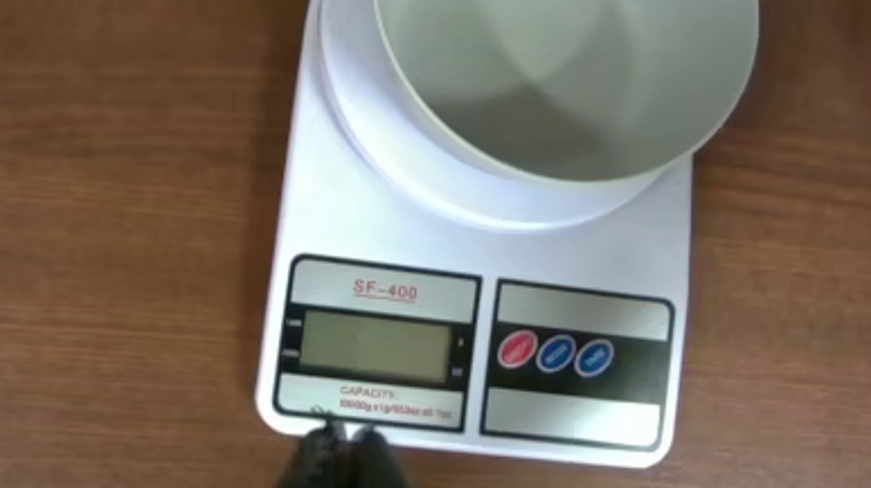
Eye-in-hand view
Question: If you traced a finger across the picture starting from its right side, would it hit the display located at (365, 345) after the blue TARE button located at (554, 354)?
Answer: yes

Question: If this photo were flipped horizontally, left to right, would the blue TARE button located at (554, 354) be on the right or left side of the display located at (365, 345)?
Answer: left

